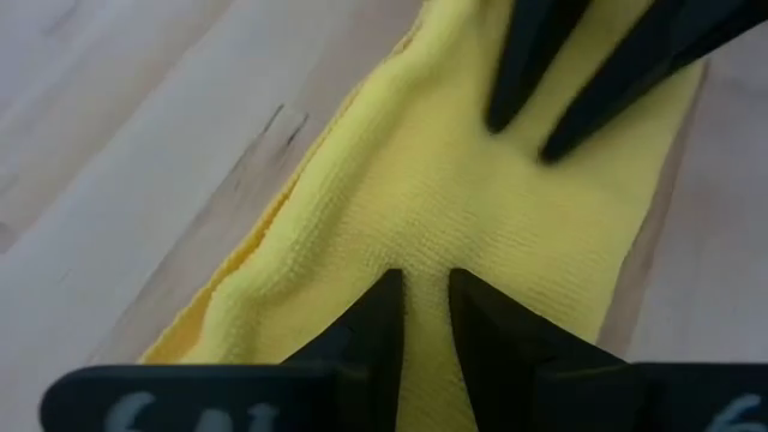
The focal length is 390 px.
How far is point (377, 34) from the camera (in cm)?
13.8
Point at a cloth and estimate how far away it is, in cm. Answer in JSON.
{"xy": [425, 197], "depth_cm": 11.3}
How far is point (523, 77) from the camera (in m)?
0.109
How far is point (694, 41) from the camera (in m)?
0.088
